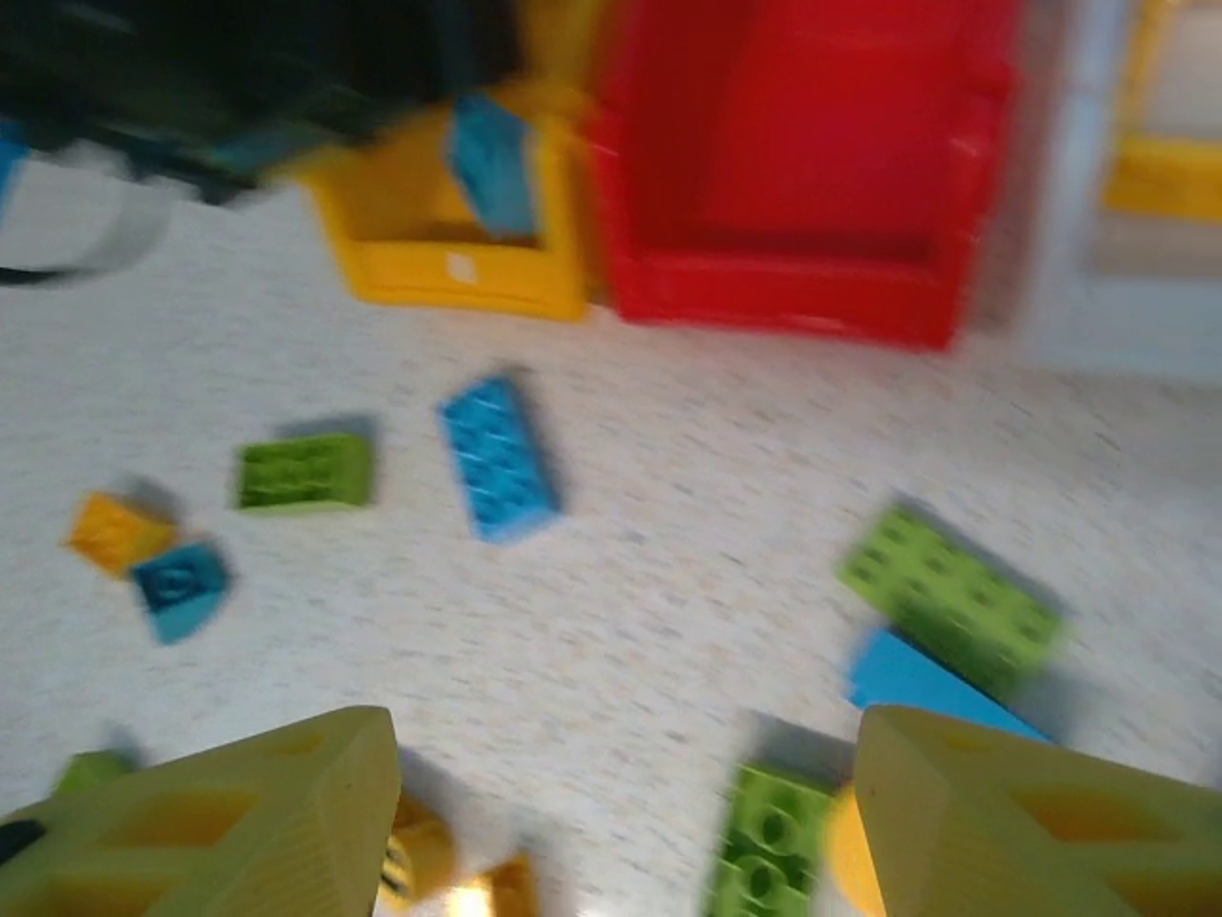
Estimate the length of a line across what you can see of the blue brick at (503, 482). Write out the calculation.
Actual size ≈ 6.4 cm
Opposite edges: (470, 391), (523, 534)
Size in pixels = √((523 − 470)² + (534 − 391)²) = 153 px
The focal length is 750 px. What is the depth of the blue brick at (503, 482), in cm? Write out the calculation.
Distance from the camera = focal length × actual size ÷ size in pixels = 750 × 6.4 ÷ 153 = 31.4 cm
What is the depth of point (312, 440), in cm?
33.5
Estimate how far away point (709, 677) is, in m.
0.267
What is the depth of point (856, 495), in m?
0.263
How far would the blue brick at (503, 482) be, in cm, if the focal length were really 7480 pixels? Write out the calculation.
Distance from the camera = focal length × actual size ÷ size in pixels = 7480 × 6.4 ÷ 153 = 312.9 cm
